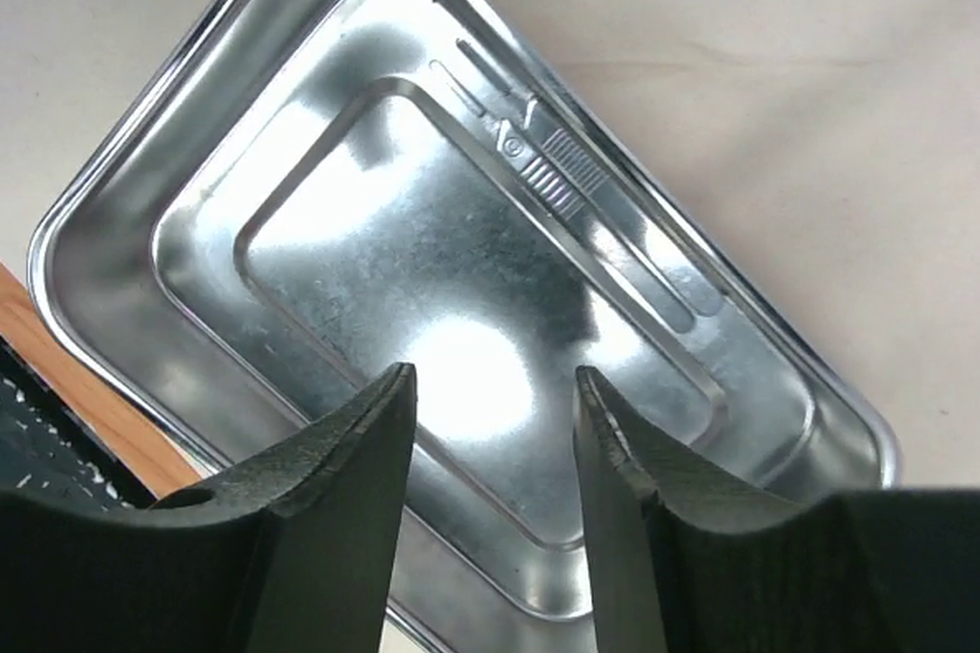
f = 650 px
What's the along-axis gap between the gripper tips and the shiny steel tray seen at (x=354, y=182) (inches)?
About 3.5 in

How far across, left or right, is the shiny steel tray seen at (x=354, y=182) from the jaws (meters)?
0.050 m to the left

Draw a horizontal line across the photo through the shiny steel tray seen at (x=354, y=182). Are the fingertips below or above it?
Below

